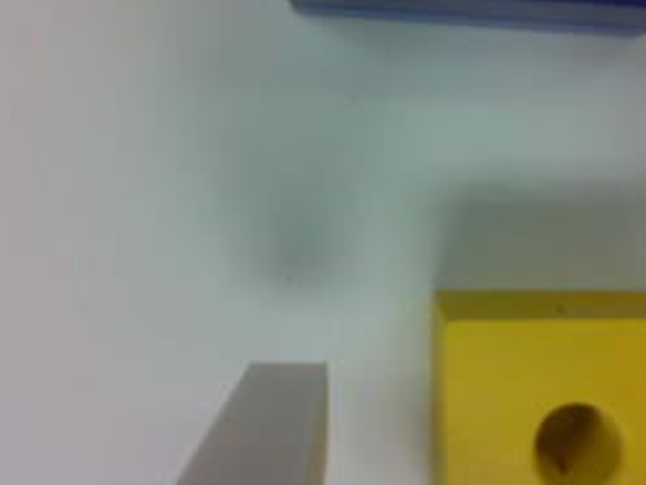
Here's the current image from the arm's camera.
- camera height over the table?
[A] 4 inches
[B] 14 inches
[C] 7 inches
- C
